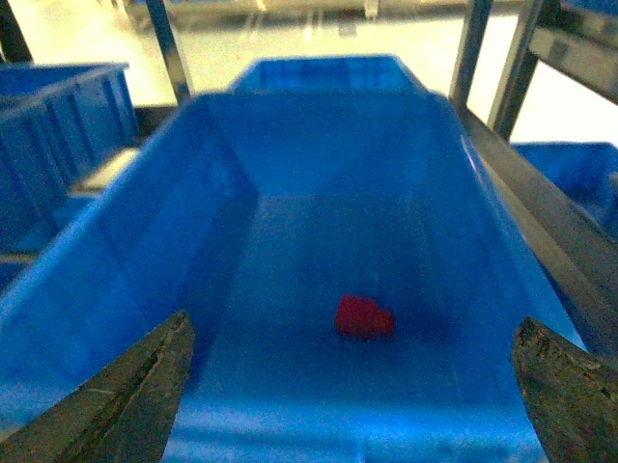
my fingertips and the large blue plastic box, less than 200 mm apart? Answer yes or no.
No.
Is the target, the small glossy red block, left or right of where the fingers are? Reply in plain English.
My answer: right.
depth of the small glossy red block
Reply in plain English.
Estimated at 399 mm.
